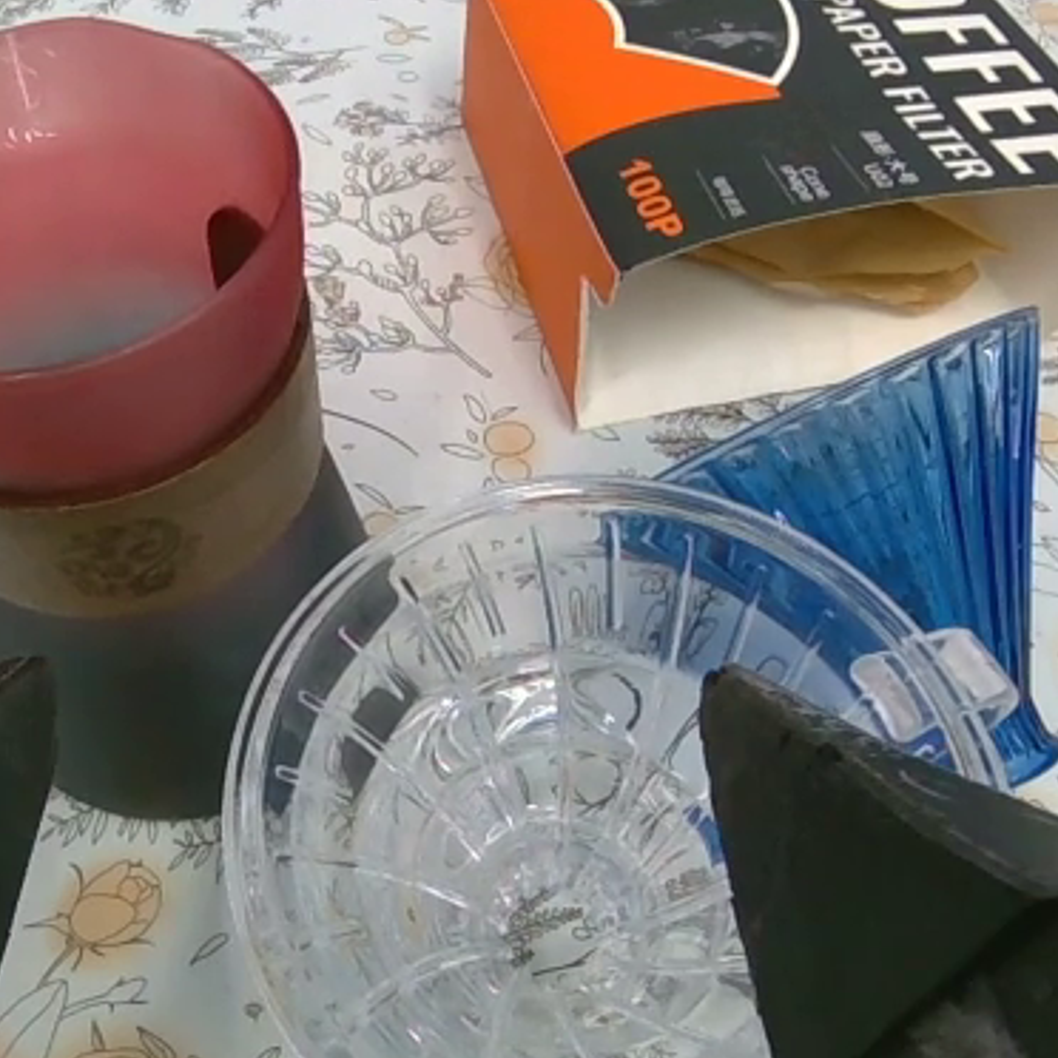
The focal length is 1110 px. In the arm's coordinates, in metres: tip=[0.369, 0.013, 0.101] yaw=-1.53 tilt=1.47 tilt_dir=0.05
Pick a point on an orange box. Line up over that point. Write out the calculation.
Orange box: pixel (681, 81)
Going straight down, the gripper lands at: (385, 899)
Offset right in the image ~ 0.071 m
Offset up in the image ~ 0.176 m
Image right, in the arm's axes = (cos(yaw), sin(yaw)) = (cos(-1.53), sin(-1.53)) = (0.041, -0.999)
Image up, in the arm's axes = (-sin(yaw), cos(yaw)) = (0.999, 0.041)
Move = offset right * image right + offset up * image up = 0.071 * (0.041, -0.999) + 0.176 * (0.999, 0.041) = (0.179, -0.064) m
Goal = tip + move = (0.369, 0.013) + (0.179, -0.064) = (0.548, -0.051) m
Distance to move = sqrt(0.179**2 + (-0.064)**2) = 0.190 m
Lined up before moving (within 0.02 m)? 0.190 >= 0.02, so no
